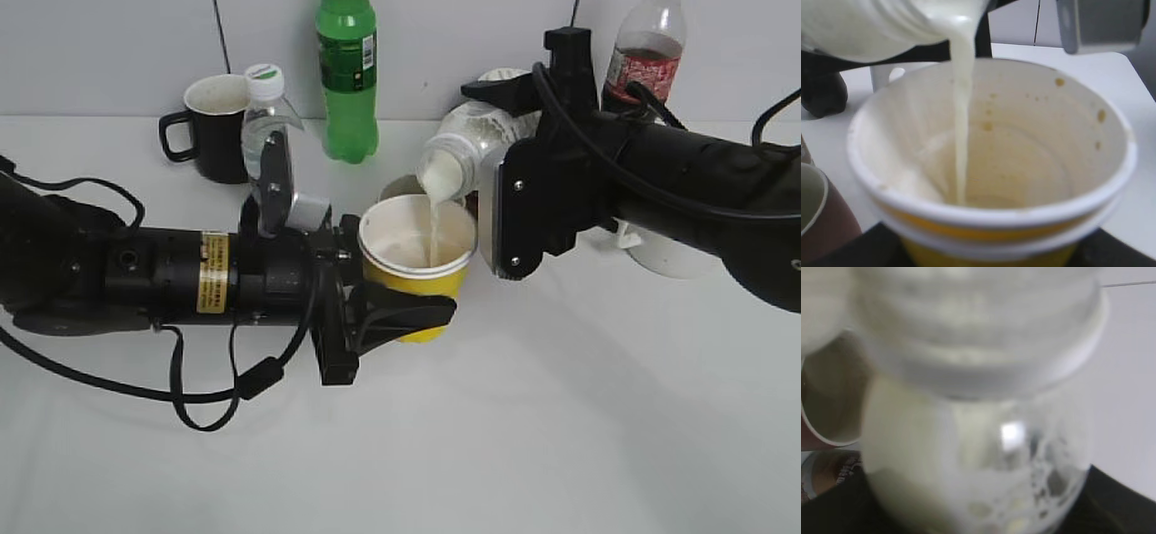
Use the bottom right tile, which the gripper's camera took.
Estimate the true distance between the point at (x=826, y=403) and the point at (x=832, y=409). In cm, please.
0.9 cm.
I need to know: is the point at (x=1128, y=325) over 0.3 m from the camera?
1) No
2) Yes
2
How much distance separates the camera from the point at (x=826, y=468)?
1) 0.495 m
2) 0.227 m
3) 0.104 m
2
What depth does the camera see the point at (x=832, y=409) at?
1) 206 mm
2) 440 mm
1
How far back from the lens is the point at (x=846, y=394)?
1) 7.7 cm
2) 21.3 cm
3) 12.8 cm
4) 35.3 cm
2
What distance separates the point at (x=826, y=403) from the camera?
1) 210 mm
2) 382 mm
1
